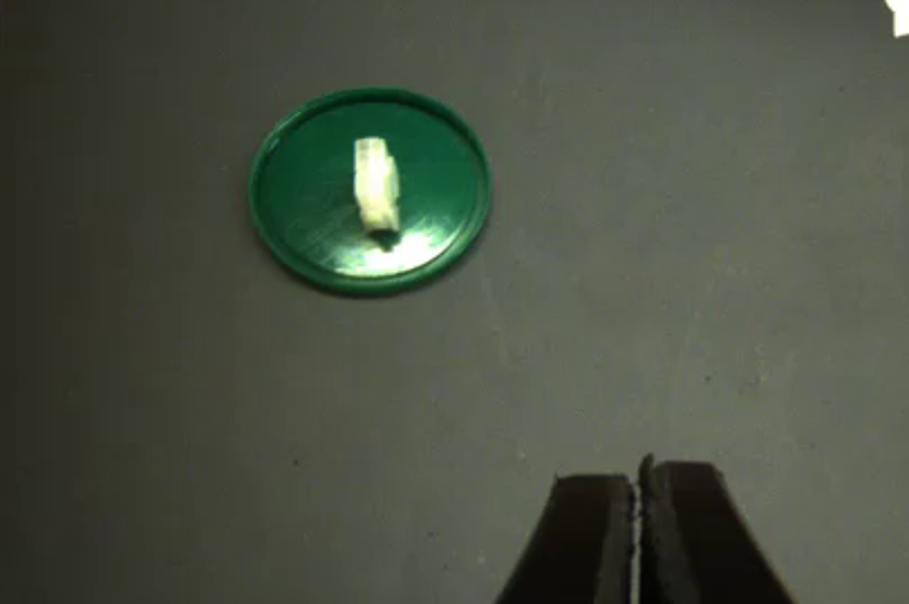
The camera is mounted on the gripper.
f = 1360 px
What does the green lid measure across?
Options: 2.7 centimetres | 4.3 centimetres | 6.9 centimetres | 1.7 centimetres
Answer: 6.9 centimetres
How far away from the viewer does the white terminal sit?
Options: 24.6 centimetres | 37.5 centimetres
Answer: 37.5 centimetres
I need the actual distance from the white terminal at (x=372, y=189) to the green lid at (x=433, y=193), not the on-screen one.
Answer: 2.9 centimetres
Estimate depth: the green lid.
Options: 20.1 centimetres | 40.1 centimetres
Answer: 40.1 centimetres
